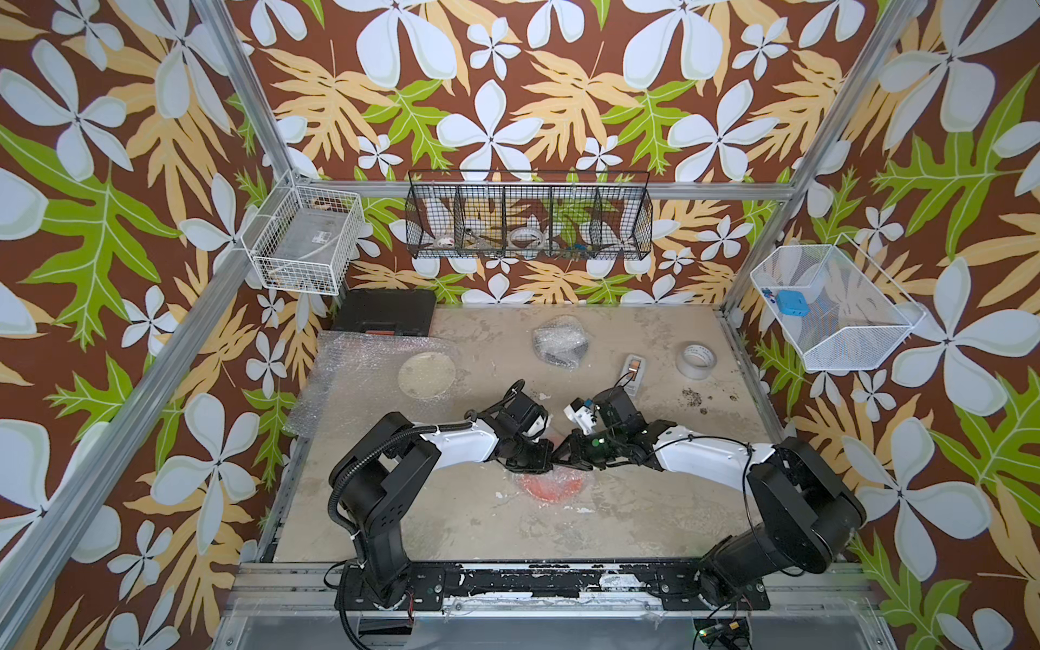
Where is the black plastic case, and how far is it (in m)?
(396, 311), 1.210 m
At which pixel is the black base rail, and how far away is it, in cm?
(514, 585), 76.5 cm
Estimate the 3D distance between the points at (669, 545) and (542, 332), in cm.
59.5
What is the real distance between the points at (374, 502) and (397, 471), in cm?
4.3
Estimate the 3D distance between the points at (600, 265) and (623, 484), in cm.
61.2
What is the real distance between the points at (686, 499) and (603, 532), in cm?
20.2
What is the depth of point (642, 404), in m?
1.013
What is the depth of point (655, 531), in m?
0.828
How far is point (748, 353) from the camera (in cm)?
117.9
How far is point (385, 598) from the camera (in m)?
0.663
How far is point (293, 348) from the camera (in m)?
0.980
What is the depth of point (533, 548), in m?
0.809
